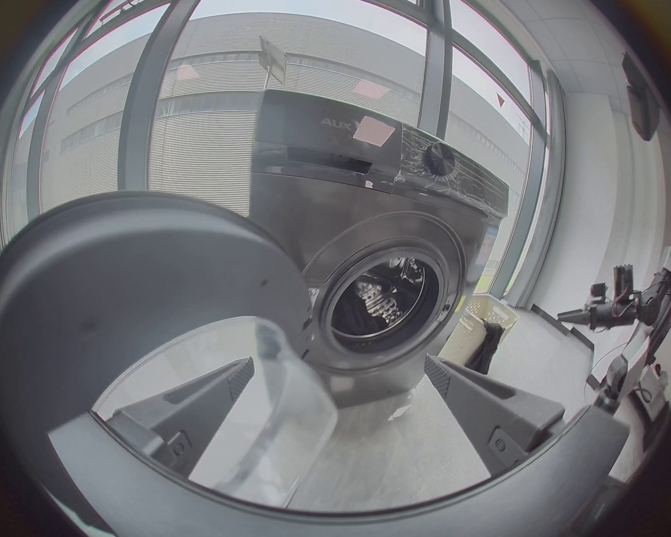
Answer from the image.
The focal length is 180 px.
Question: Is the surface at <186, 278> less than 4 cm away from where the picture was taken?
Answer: No

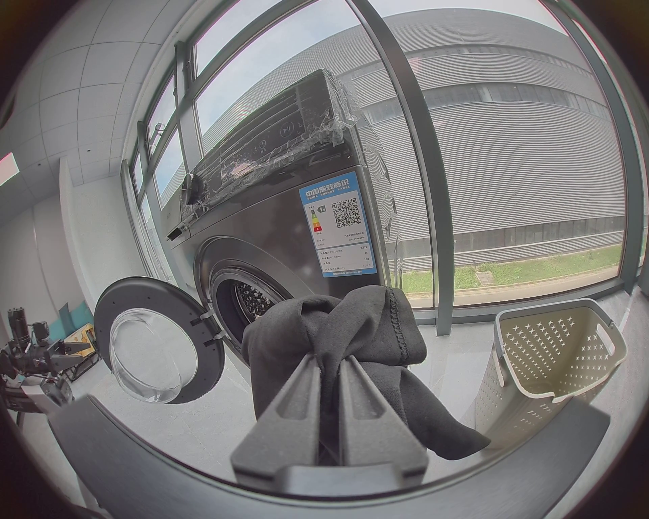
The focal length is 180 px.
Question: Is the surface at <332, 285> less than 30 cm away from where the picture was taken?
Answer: Yes

